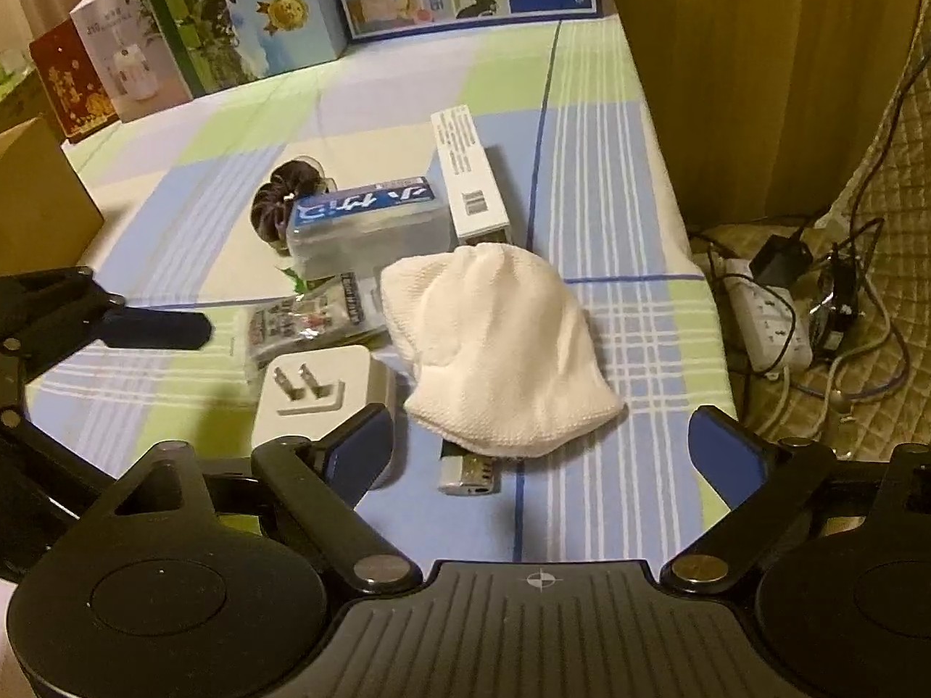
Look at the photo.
Hey, how wide's the white cloth at <495, 342>?
0.079 meters
I need to know which of the small packet at <338, 312> and the white cloth at <495, 342> is farther from the camera.
the small packet
